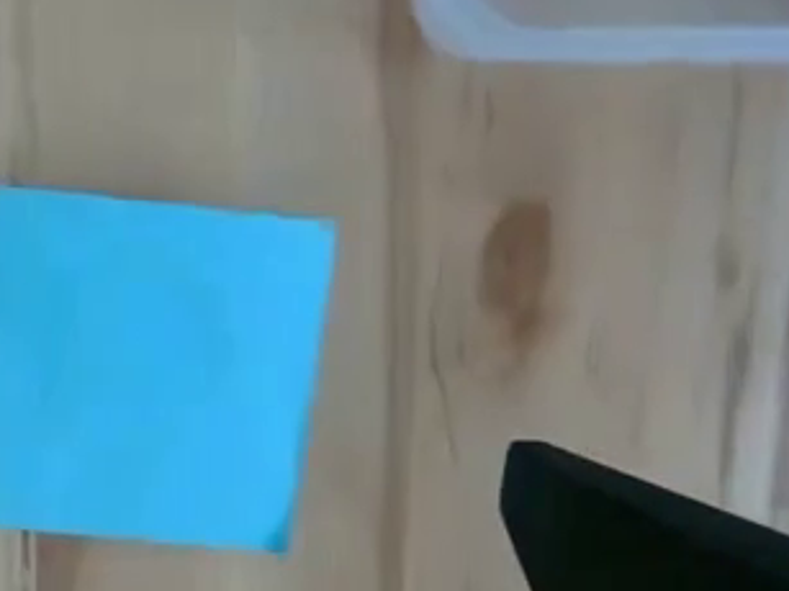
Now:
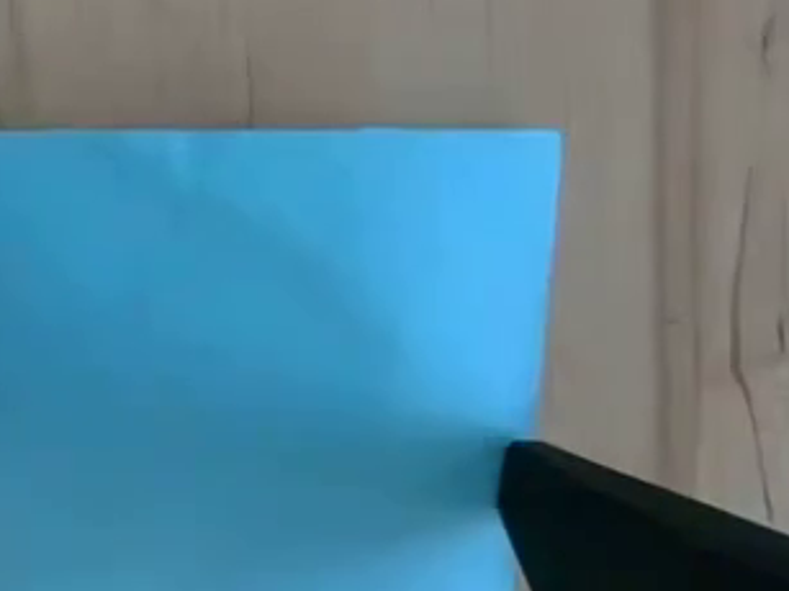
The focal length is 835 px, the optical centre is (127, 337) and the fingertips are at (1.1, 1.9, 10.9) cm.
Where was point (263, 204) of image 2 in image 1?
[166, 244]
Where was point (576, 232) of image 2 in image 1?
[343, 278]
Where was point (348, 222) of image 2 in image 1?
[212, 260]
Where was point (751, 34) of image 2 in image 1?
[442, 175]
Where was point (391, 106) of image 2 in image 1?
[243, 195]
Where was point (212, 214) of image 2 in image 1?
[136, 246]
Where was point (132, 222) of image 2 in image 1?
[89, 246]
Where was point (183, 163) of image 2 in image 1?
[124, 218]
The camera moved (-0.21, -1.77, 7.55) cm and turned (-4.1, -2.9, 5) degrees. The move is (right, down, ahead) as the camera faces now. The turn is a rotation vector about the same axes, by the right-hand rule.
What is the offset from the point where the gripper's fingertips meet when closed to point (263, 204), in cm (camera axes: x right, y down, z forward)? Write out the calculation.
Match in image 1: (166, 244)
Lens distortion: small
Corrected for the turn = (166, 244) rotated by (4.1, 2.9, -5) degrees = (198, 178)
Disparity in x = 198 − 263 = -65 px
Pixels from centre = 198 − 127 = 71 px
Depth = (focal length × move right − pixels from centre × move ahead) ÷ disparity = (835 × (-0.21) − 71 × 7.55) ÷ (-65) = (-175.35 − 536.05) ÷ (-65) = -711.4 ÷ (-65) = 10.9 cm
Right of the camera = (x − centre x) × depth ÷ focal length = (263 − 127) × 10.9 ÷ 835 = 1.8 cm
Down from the camera = (y − centre y) × depth ÷ focal length = (204 − 337) × 10.9 ÷ 835 = -1.7 cm
Offset = (right, down, depth) − fingertips = (1.8, -1.7, 10.9) − (1.1, 1.9, 10.9) = (0.7, -3.6, 0.0) cm
Would closing now pinch that exact spot? no
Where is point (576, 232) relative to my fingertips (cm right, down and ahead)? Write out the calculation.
Match in image 1: (343, 278)
Lens distortion: small
Corrected for the turn = (343, 278) rotated by (4.1, 2.9, -5) degrees = (382, 195)
Disparity in x = 382 − 576 = -194 px
Pixels from centre = 382 − 127 = 255 px
Depth = (focal length × move right − pixels from centre × move ahead) ÷ disparity = (835 × (-0.21) − 255 × 7.55) ÷ (-194) = (-175.35 − 1925.25) ÷ (-194) = -2100.6 ÷ (-194) = 10.8 cm
Right of the camera = (x − centre x) × depth ÷ focal length = (576 − 127) × 10.8 ÷ 835 = 5.8 cm
Down from the camera = (y − centre y) × depth ÷ focal length = (232 − 337) × 10.8 ÷ 835 = -1.4 cm
Offset = (right, down, depth) − fingertips = (5.8, -1.4, 10.8) − (1.1, 1.9, 10.9) = (4.7, -3.3, -0.1) cm
Would closing now pinch that exact spot? no
